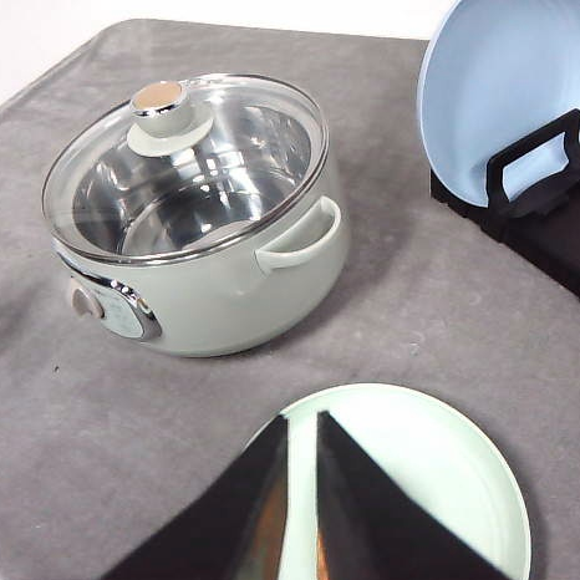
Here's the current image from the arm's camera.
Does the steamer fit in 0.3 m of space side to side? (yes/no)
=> Yes.
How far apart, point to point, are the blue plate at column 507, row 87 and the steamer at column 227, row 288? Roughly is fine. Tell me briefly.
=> 0.31 m or so.
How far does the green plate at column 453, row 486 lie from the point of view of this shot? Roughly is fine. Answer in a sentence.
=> The green plate at column 453, row 486 sits about 0.38 m away.
